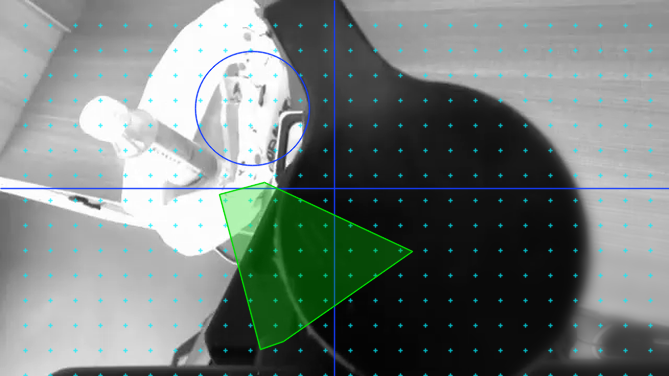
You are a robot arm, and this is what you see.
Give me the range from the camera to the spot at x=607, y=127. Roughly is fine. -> 39 cm, roughly.
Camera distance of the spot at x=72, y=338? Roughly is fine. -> Estimated at 127 cm.
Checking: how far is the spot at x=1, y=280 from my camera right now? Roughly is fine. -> Close to 147 cm.
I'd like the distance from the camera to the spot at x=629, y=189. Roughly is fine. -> 36 cm from the camera.
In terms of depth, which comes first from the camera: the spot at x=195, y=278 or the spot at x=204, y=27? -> That's the spot at x=204, y=27.
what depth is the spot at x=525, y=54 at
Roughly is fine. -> The spot at x=525, y=54 sits about 45 cm away.
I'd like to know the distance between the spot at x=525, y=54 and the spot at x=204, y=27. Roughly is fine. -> 45 cm
